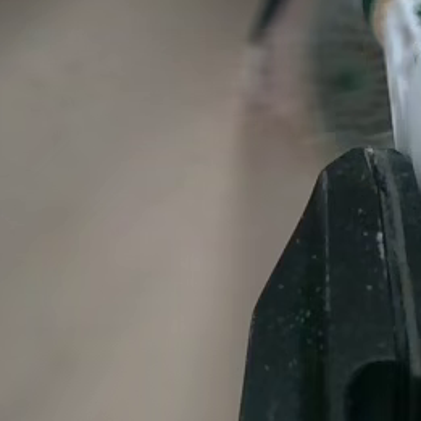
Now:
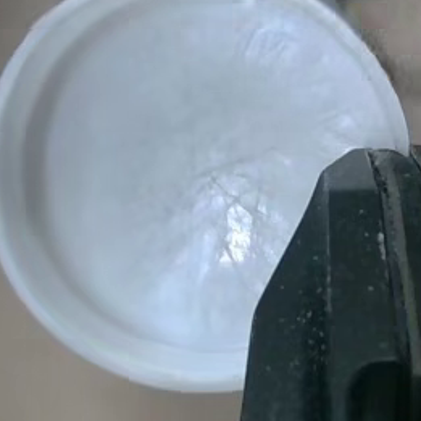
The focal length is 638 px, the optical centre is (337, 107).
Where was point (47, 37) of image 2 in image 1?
moved
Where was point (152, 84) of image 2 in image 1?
moved
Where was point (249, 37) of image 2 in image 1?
moved
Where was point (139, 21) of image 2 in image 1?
moved
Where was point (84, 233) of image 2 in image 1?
moved
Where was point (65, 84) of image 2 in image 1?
moved
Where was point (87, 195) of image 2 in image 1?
moved
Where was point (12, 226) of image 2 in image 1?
moved
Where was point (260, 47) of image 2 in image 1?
moved
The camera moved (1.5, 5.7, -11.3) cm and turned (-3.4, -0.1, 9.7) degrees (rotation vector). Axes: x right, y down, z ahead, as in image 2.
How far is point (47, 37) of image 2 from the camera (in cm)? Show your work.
Match in image 1: it moved, so can't triangulate
Depth ≈ 9.7 cm
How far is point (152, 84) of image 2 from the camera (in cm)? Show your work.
Match in image 1: it moved, so can't triangulate
Depth ≈ 10.7 cm
